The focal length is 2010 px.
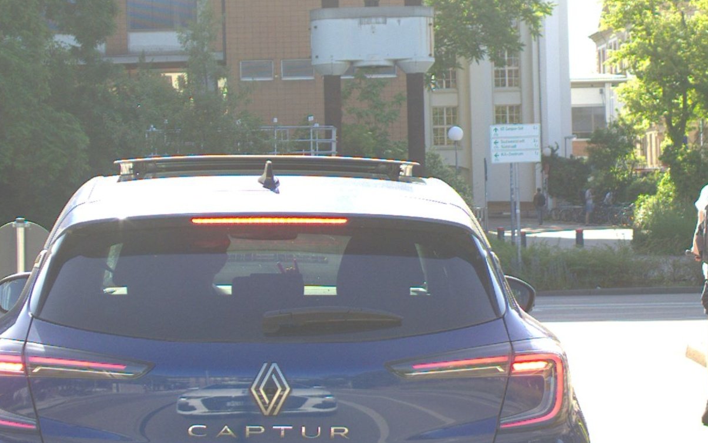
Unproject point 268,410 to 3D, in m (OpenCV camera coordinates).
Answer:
(-0.20, 0.45, 4.79)

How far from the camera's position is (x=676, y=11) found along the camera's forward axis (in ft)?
257

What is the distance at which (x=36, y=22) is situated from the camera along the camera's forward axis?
53.7 metres

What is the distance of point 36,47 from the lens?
53052mm

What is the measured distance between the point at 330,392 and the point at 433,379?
254 mm

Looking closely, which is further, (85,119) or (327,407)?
(85,119)

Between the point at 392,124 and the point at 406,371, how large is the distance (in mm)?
61969

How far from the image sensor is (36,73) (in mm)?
52558

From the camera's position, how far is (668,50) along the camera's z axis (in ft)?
249

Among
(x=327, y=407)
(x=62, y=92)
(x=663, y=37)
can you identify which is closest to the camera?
(x=327, y=407)

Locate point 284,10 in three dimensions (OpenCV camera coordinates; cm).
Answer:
(-273, -824, 7944)

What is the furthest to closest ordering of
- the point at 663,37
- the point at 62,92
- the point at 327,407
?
the point at 663,37 > the point at 62,92 > the point at 327,407

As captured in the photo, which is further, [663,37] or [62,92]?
[663,37]

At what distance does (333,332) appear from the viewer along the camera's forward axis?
494cm

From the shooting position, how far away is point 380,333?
4.97m

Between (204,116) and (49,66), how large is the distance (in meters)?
12.8

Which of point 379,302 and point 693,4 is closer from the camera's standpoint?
point 379,302

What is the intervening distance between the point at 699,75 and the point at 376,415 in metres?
73.1

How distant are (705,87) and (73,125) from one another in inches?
1210

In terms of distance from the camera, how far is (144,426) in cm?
485

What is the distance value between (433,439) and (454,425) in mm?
67

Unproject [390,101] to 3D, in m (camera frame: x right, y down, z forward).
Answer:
(1.24, -4.08, 68.89)

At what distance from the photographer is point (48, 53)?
175ft
